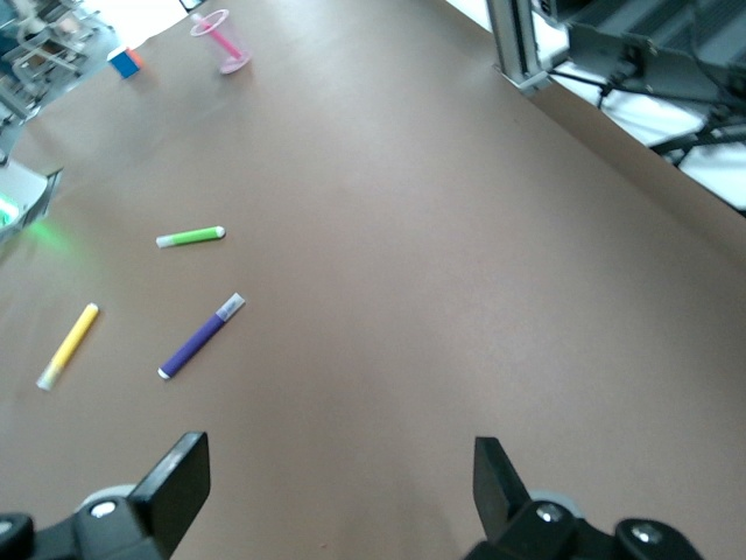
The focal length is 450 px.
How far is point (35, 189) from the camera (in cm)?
105.6
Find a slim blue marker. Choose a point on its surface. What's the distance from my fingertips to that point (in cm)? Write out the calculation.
Where the fingertips would meet: pixel (346, 446), depth ≈ 16.4 cm
Slim blue marker: pixel (231, 306), depth ≈ 55.7 cm
Forward = object depth - fingertip depth = 55.7 - 16.4 = 39.3 cm
Right of the fingertips ≈ -16.7 cm
Down from the fingertips ≈ -3.0 cm
Distance = √(forward² + right² + down²) = √(39.3² + (-16.7)² + (-3.0)²) = 42.8 cm
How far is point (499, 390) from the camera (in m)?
0.376
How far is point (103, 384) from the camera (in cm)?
58.3
